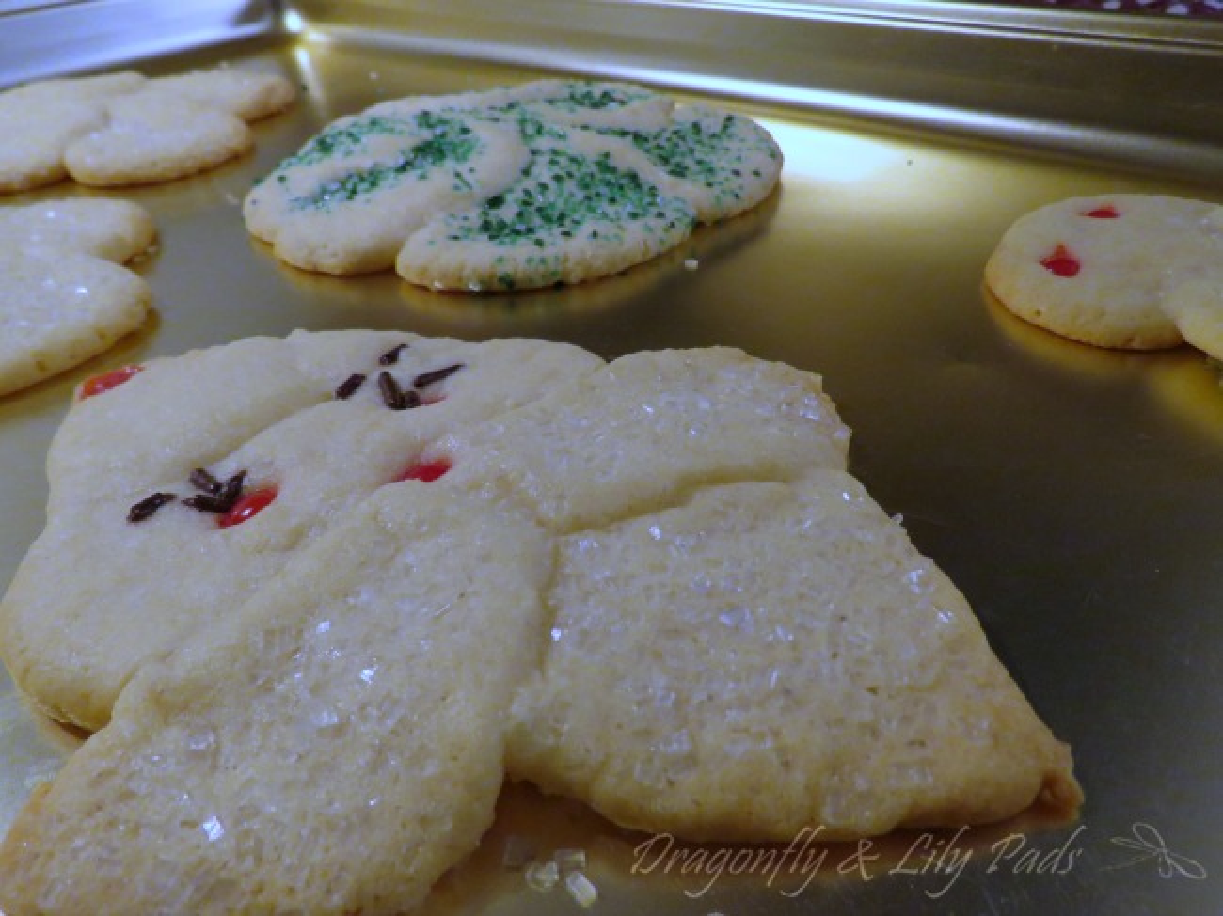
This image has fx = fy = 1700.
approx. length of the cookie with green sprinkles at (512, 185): 0.070 m
